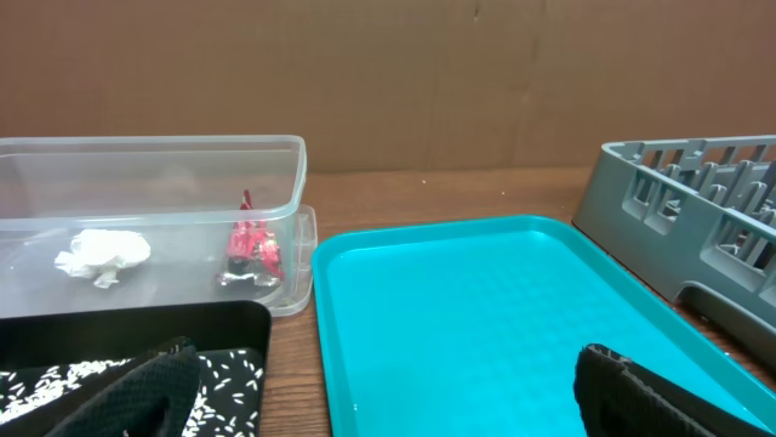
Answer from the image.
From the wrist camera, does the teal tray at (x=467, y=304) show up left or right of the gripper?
Right
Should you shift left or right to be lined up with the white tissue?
Left
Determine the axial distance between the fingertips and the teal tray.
8.6 in
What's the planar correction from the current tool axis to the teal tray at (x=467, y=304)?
Right: 2.8 in, then down: 6.1 in
